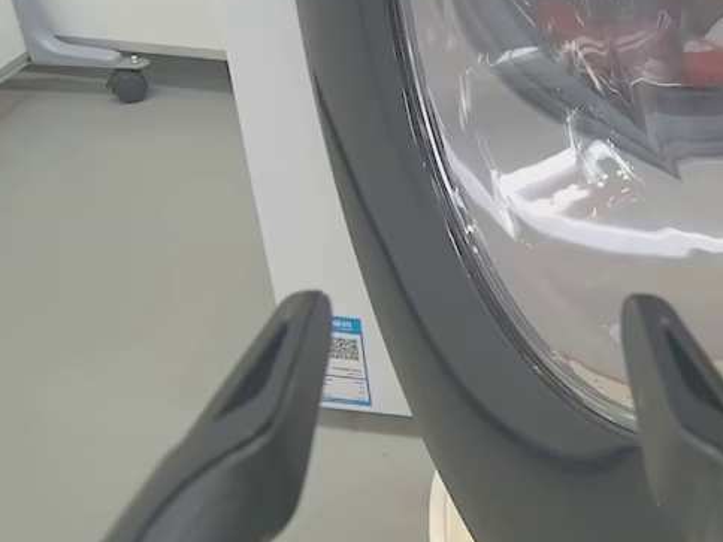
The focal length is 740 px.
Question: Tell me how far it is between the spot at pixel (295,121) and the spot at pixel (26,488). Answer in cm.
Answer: Roughly 38.1 centimeters.

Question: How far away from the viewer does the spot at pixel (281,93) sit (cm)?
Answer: Roughly 45.5 centimeters.

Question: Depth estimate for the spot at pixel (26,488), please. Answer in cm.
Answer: Roughly 63.9 centimeters.

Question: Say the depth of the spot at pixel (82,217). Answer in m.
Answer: Roughly 0.943 meters.

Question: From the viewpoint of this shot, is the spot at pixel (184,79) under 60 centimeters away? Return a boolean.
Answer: False

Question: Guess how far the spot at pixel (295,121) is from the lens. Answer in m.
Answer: Roughly 0.464 meters.

